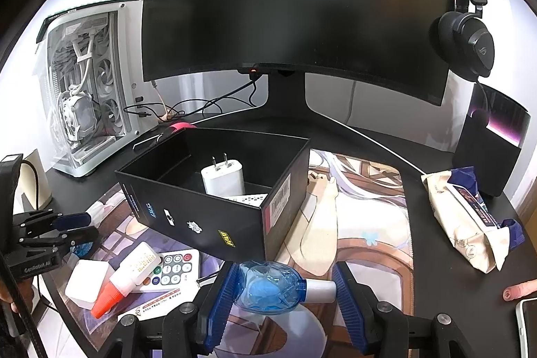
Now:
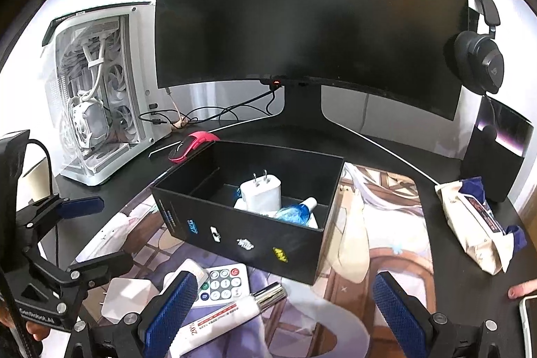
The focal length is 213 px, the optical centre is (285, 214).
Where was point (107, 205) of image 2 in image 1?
[89, 195]
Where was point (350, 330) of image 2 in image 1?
[304, 328]
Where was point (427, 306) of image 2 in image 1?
[403, 305]
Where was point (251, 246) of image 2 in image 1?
[200, 229]
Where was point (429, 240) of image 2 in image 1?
[410, 232]
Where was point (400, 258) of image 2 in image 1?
[374, 250]
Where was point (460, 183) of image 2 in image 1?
[449, 173]
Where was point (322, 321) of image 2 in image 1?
[272, 316]
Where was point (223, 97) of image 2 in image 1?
[209, 90]
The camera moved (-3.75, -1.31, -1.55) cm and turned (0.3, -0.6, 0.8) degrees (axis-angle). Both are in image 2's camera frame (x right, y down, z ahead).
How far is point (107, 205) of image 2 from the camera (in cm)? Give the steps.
In image 1: (89, 195)
Lens distortion: too large to triangulate
Estimated depth ≈ 27.8 cm
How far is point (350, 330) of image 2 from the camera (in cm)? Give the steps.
In image 1: (304, 328)
Lens distortion: too large to triangulate
Estimated depth ≈ 15.1 cm
